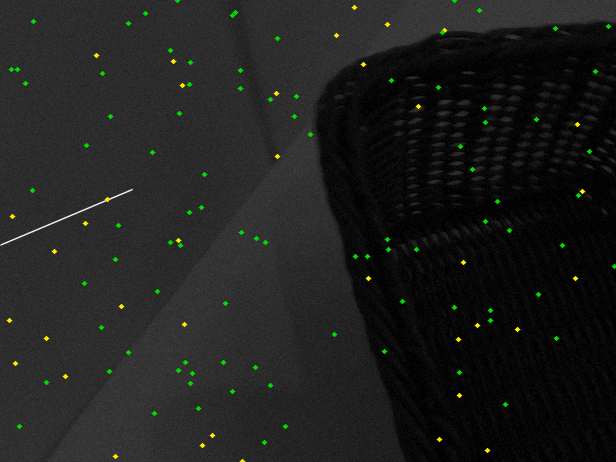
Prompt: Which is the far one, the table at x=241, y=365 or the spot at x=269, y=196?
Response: The spot at x=269, y=196

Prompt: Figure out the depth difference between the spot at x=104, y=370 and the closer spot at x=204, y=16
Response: 4.6 centimeters

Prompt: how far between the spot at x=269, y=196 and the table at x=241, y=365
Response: 11.9 centimeters

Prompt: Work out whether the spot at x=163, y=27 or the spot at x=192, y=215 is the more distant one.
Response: The spot at x=192, y=215

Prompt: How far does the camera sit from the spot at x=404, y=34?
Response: 47.0 centimeters

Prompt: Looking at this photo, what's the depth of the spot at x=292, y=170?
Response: 41.1 centimeters

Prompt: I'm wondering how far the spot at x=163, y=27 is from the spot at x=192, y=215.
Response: 12.2 centimeters

